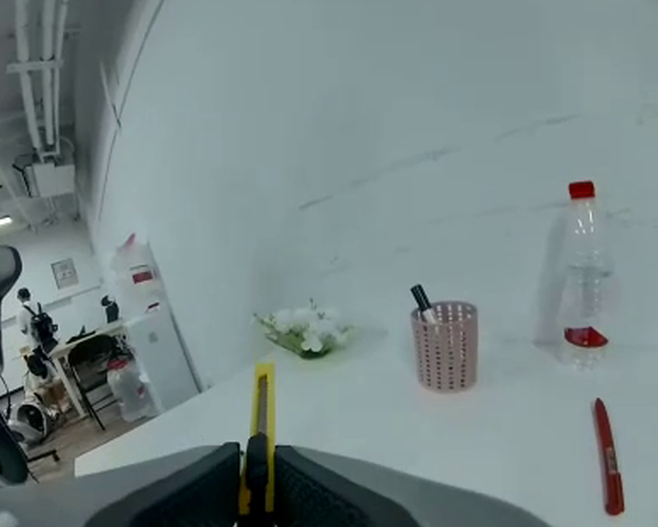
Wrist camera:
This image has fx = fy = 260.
greater camera distance (the surface at x=449, y=264, the table at x=478, y=422) = The surface at x=449, y=264.
sensor-to-surface at x=293, y=362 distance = 481 mm.
